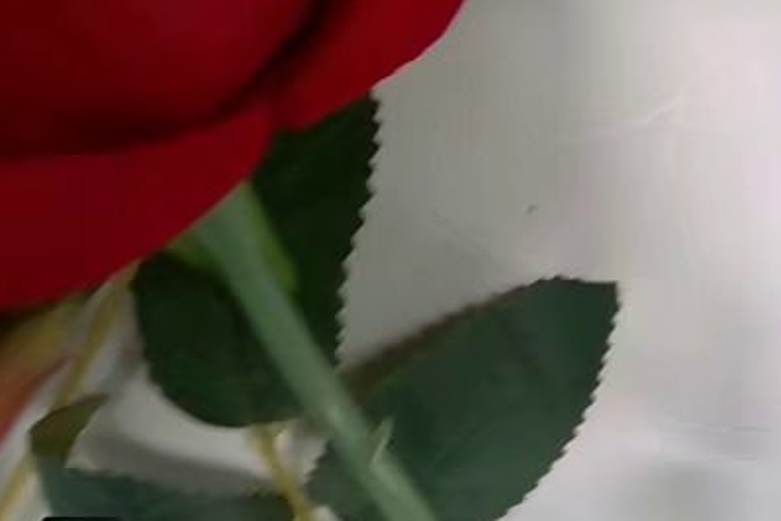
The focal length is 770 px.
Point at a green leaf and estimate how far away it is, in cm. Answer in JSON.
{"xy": [478, 414], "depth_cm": 12.0}
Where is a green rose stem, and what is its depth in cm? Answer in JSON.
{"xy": [233, 236], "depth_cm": 11.5}
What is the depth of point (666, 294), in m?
0.115
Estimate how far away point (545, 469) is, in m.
0.121
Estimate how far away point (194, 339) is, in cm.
12.2
